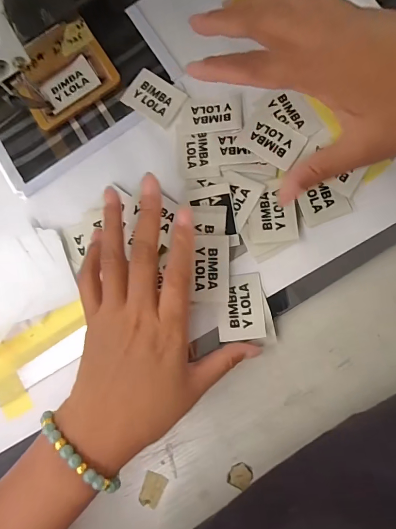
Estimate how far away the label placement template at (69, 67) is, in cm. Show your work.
Edge pixels: (20, 94), (99, 43)
Real size ~ 8.3 cm
Size in pixels = sqrt((99 - 20)**2 + (94 - 43)**2) = 94 px
Focal length ~ 340 px
Distance = focal length * real size / size in pixels = 340 * 8.3 / 94 = 30.0 cm
